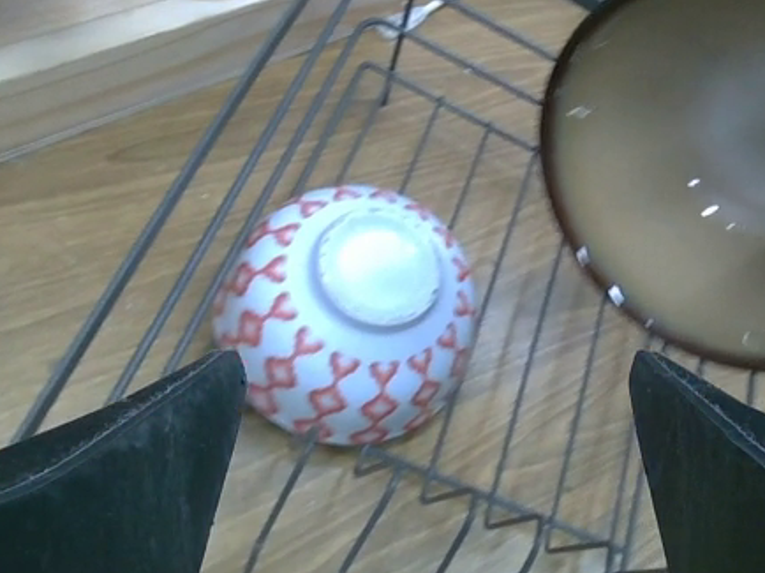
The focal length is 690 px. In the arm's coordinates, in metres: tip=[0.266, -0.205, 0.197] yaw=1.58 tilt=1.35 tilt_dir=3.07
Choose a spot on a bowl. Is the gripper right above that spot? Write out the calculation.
Bowl: at (344, 305)
Going straight down, the gripper lands at: (309, 498)
Gap right in the image ≈ -0.005 m, after correcting for the viewing angle (in raw pixels, the point is right of the landing spot)
Gap up in the image ≈ 0.055 m
Image right, in the arm's axes = (cos(yaw), sin(yaw)) = (cos(1.58), sin(1.58)) = (-0.009, 1.000)
Image up, in the arm's axes = (-sin(yaw), cos(yaw)) = (-1.000, -0.009)
Move = gap right × image right + gap up × image up = -0.005 × (-0.009, 1.000) + 0.055 × (-1.000, -0.009) = (-0.055, -0.005) m
Target = tip + move = (0.266, -0.205) + (-0.055, -0.005) = (0.211, -0.210) m
Length of the move = √((-0.055)² + (-0.005)²) = 0.055 m
Lined up (within 0.02 m)? 0.055 ≥ 0.02, so no
